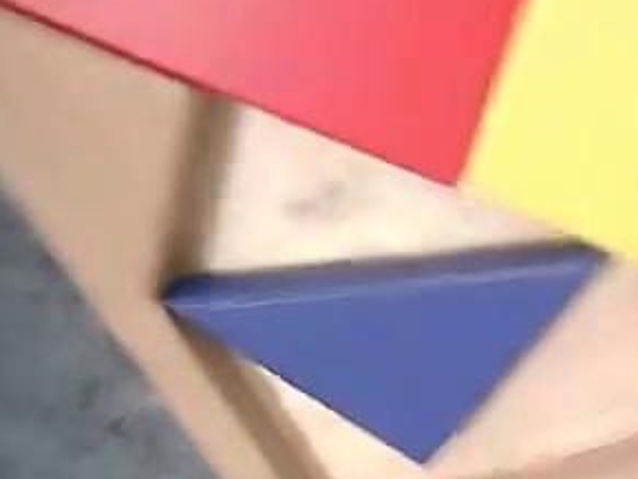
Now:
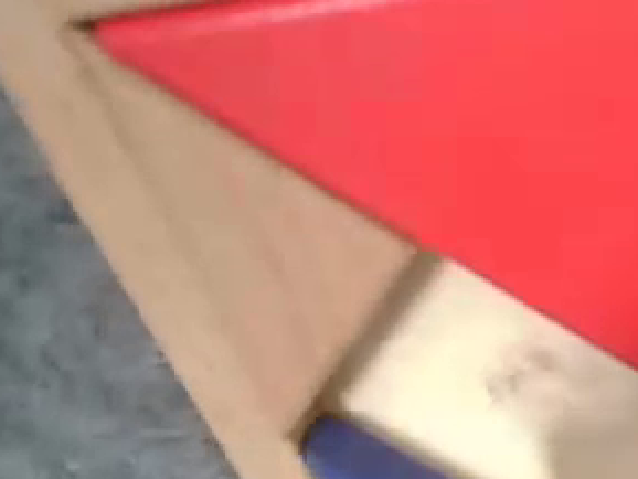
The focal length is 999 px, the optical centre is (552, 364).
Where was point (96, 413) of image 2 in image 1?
[29, 432]
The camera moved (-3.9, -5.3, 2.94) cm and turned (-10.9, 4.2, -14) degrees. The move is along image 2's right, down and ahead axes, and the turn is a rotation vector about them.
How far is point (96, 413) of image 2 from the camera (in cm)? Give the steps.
In image 1: (29, 432)
Lens distortion: small
With the camera's turn undone = (29, 432) rotated by (10.9, -4.2, 14) degrees = (-55, 95)
Shift in y = 95 - 413 = -318 px
Pixels from centre = 95 - 364 = -269 px
Depth = (focal length * move down - pixels from centre * move ahead) / shift = (999 * (-5.3) - (-269) * 2.94) / (-318) = (-5294.7 - (-790.86)) / (-318) = -4503.84 / (-318) = 14.2 cm
